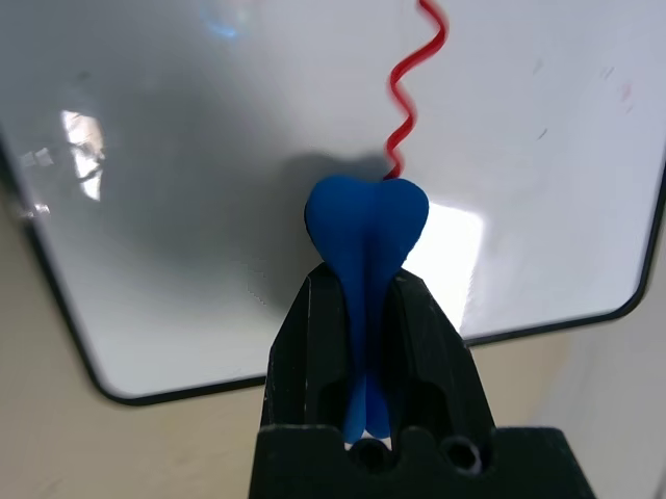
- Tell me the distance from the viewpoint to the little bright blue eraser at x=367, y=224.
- 4.6 in
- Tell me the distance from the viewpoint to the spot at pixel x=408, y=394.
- 3.3 in
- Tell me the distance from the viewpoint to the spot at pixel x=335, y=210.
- 4.5 in
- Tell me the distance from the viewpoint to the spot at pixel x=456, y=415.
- 2.9 in
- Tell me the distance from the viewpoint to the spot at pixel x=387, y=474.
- 2.4 in
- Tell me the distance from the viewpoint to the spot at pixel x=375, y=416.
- 4.3 in
